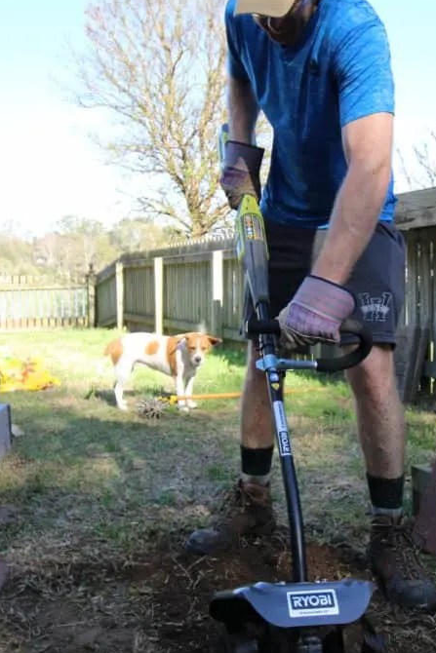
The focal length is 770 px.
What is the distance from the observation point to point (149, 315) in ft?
47.0

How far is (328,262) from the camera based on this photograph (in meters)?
1.89

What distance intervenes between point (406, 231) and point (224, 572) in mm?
4429

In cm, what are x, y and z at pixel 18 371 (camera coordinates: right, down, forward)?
(-187, 42, 733)

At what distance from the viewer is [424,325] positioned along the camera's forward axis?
6.07m

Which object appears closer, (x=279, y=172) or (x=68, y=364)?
(x=279, y=172)

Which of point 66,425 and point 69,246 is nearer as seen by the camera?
point 66,425

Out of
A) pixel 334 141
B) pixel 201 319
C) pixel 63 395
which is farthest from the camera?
pixel 201 319

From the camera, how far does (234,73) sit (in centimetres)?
268

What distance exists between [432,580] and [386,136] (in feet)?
4.55

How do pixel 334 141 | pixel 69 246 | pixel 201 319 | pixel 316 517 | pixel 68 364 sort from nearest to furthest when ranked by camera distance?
pixel 334 141, pixel 316 517, pixel 68 364, pixel 201 319, pixel 69 246

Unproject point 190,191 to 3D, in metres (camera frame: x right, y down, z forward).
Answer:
(-0.67, -3.31, 18.86)

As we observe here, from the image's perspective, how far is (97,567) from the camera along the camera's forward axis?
255cm

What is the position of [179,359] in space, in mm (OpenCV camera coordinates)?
(-297, 255, 6067)

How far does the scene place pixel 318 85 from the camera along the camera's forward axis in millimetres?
2228

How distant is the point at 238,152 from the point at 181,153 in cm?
1665

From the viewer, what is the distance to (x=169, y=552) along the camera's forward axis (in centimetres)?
259

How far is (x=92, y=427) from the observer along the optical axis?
523 cm

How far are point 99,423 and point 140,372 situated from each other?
2947mm

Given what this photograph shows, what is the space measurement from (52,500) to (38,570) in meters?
0.91

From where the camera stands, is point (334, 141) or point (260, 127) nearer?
point (334, 141)

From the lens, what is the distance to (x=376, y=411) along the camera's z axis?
237cm

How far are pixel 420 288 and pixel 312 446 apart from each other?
2.28 metres
